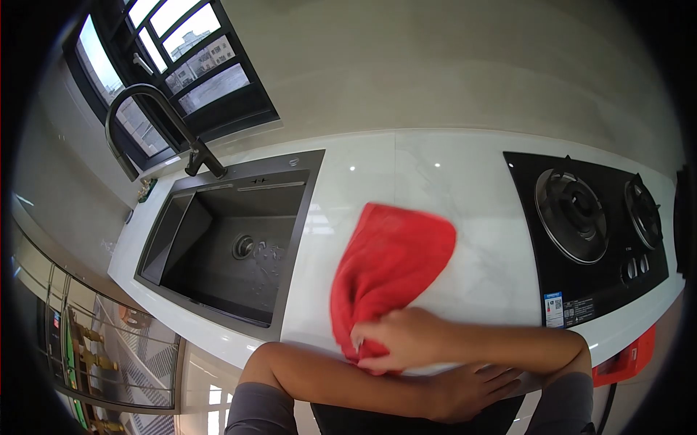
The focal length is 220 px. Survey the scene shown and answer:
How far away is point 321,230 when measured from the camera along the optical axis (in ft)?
1.420

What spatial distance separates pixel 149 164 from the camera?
0.907m

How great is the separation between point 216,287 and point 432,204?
79.7 cm

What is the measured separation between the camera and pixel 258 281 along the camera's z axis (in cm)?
67.9

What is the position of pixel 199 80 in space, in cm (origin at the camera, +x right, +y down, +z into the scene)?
(-51.5, -47.6, 49.8)

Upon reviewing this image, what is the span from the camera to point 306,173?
0.545 metres

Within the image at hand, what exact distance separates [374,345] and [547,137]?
696 millimetres

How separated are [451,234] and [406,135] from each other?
294 millimetres

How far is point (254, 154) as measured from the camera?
639 millimetres

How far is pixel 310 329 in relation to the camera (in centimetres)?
33.2

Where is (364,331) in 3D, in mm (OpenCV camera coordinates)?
(15, 136, 252)

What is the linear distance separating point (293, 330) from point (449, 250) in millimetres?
291

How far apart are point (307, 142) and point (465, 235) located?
1.558 feet

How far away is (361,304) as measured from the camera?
11.51 inches

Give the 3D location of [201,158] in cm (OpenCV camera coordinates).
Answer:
(-45.3, -19.0, 53.4)

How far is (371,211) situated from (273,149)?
407mm

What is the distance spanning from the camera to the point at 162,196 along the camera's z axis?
2.455ft

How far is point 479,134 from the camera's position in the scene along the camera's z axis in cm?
47.0
